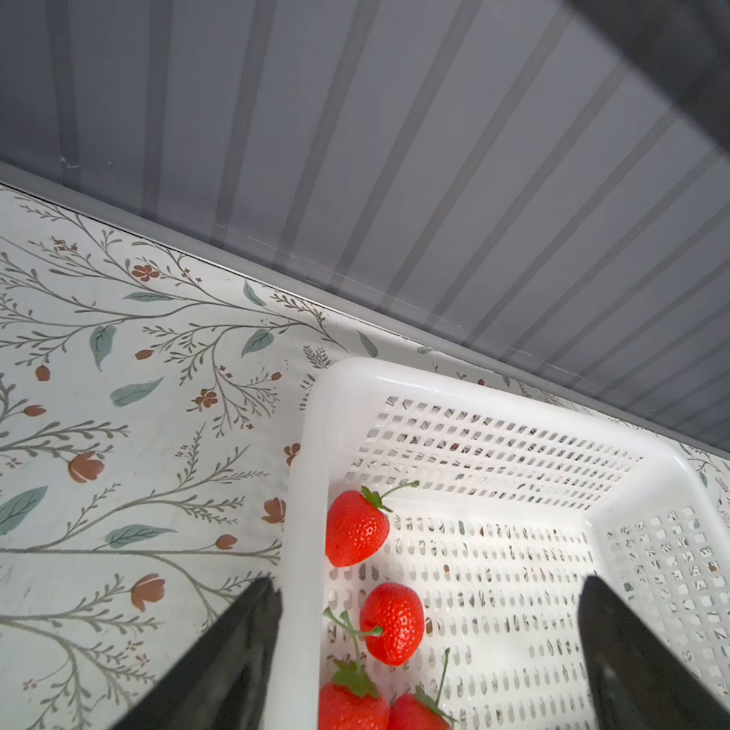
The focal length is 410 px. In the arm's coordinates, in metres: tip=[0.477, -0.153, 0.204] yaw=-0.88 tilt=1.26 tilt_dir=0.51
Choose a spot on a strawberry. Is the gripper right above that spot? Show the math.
Strawberry: pixel (391, 612)
Where the gripper would land: (314, 658)
Error right in the picture ~ 0.059 m
Error up in the picture ~ 0.034 m
Picture right, in the arm's axes = (cos(yaw), sin(yaw)) = (cos(-0.88), sin(-0.88)) = (0.637, -0.771)
Picture up, in the arm's axes = (-sin(yaw), cos(yaw)) = (0.771, 0.637)
Move = error right * picture right + error up * picture up = 0.059 * (0.637, -0.771) + 0.034 * (0.771, 0.637) = (0.064, -0.024) m
New position = tip + move = (0.477, -0.153) + (0.064, -0.024) = (0.541, -0.177) m
Length of the move = sqrt(0.064**2 + (-0.024)**2) = 0.068 m
Lined up (within 0.02 m)? 0.068 >= 0.02, so no
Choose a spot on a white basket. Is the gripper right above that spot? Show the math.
White basket: pixel (553, 495)
Where the gripper would land: (314, 658)
Error right in the picture ~ 0.209 m
Error up in the picture ~ 0.136 m
Picture right, in the arm's axes = (cos(yaw), sin(yaw)) = (cos(-0.88), sin(-0.88)) = (0.637, -0.771)
Picture up, in the arm's axes = (-sin(yaw), cos(yaw)) = (0.771, 0.637)
Move = error right * picture right + error up * picture up = 0.209 * (0.637, -0.771) + 0.136 * (0.771, 0.637) = (0.238, -0.075) m
New position = tip + move = (0.477, -0.153) + (0.238, -0.075) = (0.715, -0.228) m
Length of the move = sqrt(0.238**2 + (-0.075)**2) = 0.250 m
Lined up (within 0.02 m)? 0.250 >= 0.02, so no
